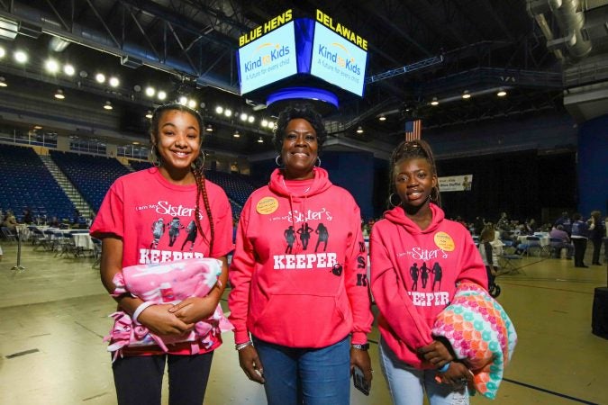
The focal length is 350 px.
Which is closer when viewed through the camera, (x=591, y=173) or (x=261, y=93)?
(x=261, y=93)

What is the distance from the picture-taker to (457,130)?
812 inches

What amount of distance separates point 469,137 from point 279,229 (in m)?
21.6

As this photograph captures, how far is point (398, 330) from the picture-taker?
52.4 inches

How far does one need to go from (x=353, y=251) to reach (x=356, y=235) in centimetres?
7

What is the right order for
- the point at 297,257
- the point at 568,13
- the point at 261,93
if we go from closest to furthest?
the point at 297,257 < the point at 568,13 < the point at 261,93

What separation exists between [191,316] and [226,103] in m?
18.4

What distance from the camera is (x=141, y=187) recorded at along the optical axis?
4.19ft

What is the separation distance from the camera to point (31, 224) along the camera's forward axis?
41.2 ft

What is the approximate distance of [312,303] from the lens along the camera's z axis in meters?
1.26

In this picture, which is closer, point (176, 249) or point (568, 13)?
point (176, 249)

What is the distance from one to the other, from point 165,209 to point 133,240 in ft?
0.50

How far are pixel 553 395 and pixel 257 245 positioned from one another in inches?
95.0

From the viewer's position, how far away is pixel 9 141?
60.9 ft

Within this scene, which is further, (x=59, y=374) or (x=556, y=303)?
(x=556, y=303)

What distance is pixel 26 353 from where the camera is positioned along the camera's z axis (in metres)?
3.02

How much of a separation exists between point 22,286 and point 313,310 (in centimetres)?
656

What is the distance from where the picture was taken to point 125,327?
1150 millimetres

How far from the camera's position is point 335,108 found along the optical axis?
435 inches

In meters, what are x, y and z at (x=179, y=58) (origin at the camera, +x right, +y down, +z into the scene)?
(-4.80, -5.55, 13.44)

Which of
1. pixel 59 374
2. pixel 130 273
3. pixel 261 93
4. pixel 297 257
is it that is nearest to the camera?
pixel 130 273

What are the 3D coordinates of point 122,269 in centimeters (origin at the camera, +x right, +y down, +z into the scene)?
(-63, 23, 121)

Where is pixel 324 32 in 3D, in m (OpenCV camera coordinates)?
(0.46, -3.78, 7.75)
